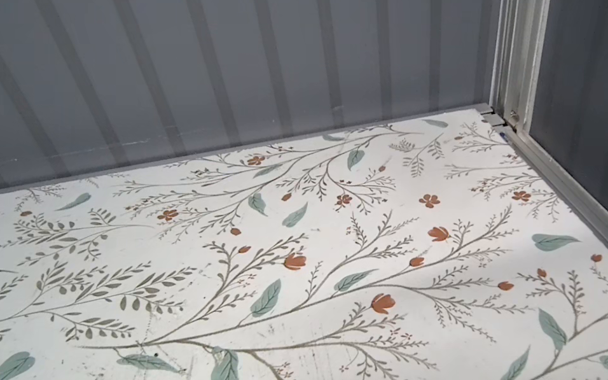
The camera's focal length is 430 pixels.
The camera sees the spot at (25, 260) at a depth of 36 cm.
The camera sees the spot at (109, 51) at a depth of 45 cm.
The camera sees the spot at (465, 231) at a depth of 30 cm.
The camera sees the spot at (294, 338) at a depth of 25 cm.
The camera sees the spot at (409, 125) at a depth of 44 cm.
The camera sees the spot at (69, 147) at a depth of 49 cm.
